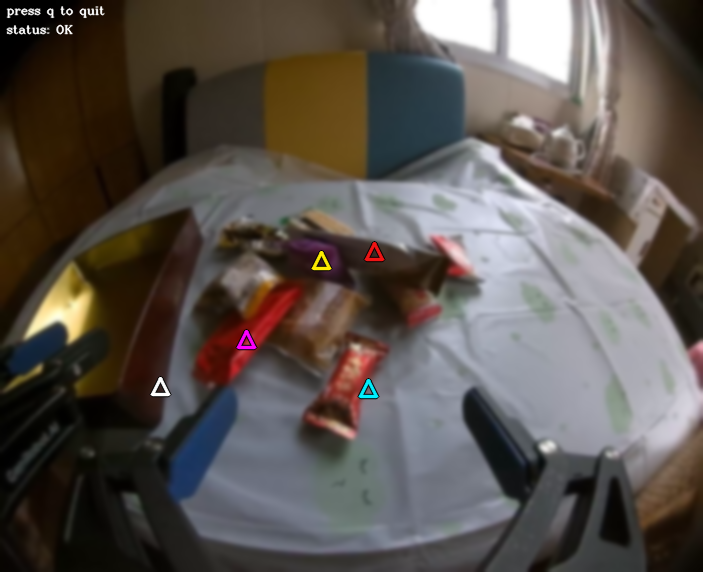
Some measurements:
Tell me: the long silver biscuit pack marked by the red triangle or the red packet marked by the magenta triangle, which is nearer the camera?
red packet
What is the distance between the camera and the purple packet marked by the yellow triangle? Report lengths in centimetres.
24.3
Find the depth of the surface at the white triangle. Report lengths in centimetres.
17.7
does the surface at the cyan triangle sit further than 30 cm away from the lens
No
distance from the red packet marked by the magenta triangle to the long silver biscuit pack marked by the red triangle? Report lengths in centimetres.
13.6
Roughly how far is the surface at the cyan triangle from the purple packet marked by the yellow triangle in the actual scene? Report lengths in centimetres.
12.0
